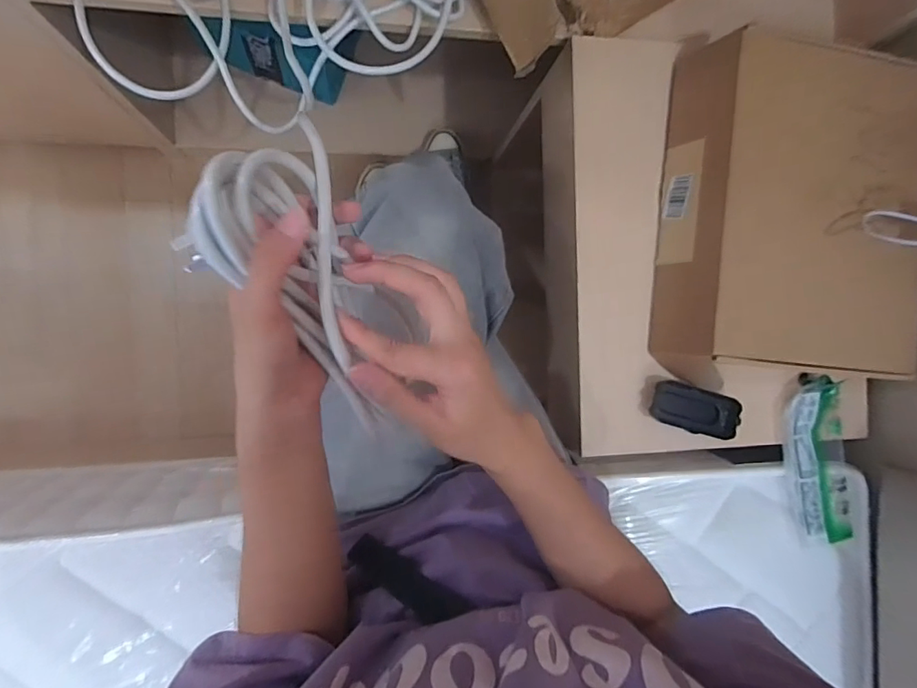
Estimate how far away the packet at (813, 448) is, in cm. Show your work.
Edges: (807, 374), (821, 539)
Actual size: about 21.1 cm
Size in pixels = sqrt((821 - 807)^2 + (539 - 374)^2) = 166 px
Focal length: about 500 px
Depth = focal length * actual size / size in pixels = 500 * 21.1 / 166 = 63.6 cm
